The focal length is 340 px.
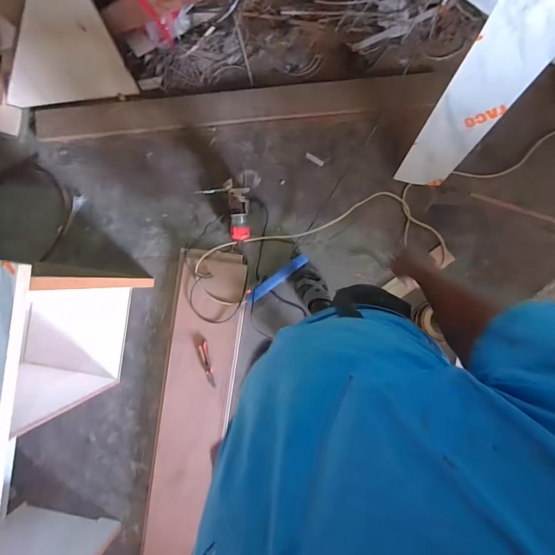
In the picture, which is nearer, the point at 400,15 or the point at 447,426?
the point at 447,426

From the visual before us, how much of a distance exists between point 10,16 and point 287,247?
1533 mm

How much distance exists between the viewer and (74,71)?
1.466 metres

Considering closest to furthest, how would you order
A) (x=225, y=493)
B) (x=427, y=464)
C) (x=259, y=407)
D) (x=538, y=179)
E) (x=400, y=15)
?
(x=427, y=464)
(x=225, y=493)
(x=259, y=407)
(x=400, y=15)
(x=538, y=179)

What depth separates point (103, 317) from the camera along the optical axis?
1.446 meters

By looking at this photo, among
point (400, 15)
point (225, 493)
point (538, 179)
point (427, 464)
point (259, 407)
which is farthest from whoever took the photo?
point (538, 179)

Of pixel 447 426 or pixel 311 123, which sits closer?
pixel 447 426

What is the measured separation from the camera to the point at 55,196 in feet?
5.363

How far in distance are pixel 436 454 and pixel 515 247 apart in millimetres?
1478

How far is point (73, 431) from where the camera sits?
1.584 m

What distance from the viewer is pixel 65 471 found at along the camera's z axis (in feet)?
5.261

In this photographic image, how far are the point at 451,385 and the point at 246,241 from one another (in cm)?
128.2

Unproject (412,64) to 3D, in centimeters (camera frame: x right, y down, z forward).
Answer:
(56.3, -88.9, 142.2)

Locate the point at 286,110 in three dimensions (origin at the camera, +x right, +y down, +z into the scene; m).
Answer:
(0.041, -0.752, 1.537)

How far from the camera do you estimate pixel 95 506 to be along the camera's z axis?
1648 millimetres

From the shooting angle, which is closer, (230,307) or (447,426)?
(447,426)

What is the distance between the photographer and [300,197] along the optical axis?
56.88 inches

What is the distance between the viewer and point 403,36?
138.1 cm

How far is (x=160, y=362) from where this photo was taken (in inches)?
59.34

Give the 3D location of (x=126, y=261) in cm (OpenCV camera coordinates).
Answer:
(-74.7, -7.7, 169.2)

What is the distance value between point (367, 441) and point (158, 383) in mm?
1451

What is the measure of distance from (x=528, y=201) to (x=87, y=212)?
2.054 m

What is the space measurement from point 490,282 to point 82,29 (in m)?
1.880
